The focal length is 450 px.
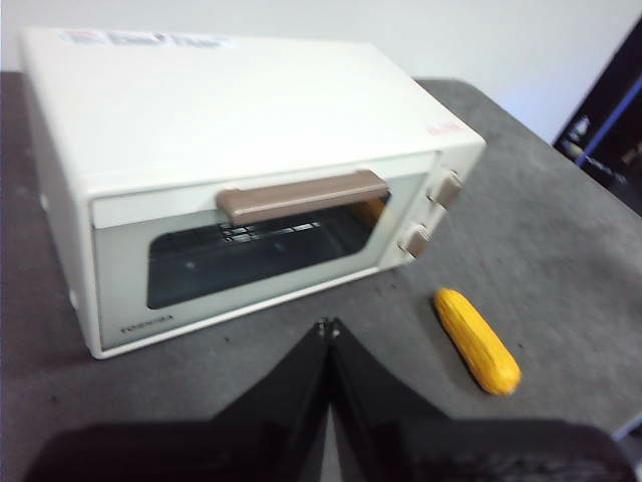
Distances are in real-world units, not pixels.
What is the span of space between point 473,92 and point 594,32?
57.0 centimetres

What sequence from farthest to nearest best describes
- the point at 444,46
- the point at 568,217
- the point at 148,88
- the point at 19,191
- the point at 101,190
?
the point at 444,46, the point at 568,217, the point at 19,191, the point at 148,88, the point at 101,190

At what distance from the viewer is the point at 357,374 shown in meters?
0.095

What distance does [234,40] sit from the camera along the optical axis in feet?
1.455

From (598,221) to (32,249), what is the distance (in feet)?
2.826

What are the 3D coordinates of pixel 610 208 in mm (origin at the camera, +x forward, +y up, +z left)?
(873, 63, -537)

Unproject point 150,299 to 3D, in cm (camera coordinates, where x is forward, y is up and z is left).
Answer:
(36.4, -4.6, 14.1)

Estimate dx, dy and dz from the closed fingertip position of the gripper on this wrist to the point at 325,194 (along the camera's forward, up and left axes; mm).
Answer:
(204, 64, 3)

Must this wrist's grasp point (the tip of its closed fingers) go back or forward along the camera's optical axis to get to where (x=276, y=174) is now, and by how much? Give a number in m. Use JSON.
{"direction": "forward", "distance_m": 0.196}

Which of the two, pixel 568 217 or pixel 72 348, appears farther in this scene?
pixel 568 217

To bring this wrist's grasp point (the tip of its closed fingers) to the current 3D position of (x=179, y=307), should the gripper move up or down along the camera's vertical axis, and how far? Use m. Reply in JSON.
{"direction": "down", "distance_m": 0.025}

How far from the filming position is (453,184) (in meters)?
0.453

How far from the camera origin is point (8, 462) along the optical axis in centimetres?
32.1

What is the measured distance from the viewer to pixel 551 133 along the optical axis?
1.688m

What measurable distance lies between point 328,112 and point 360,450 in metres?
0.347

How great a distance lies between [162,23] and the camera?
702 millimetres

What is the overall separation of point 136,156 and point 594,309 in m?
0.622

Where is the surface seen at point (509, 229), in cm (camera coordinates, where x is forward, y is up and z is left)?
(72.3, 1.9, -28.6)

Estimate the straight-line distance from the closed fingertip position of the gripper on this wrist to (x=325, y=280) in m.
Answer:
0.378

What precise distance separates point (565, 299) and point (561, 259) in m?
0.090

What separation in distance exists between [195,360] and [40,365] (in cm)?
12.2

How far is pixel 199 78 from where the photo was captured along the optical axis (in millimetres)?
371

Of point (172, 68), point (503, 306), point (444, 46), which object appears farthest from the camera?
point (444, 46)

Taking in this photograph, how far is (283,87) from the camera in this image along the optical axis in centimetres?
40.3

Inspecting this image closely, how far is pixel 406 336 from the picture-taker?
1.662 ft

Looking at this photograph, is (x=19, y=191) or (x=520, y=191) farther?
(x=520, y=191)
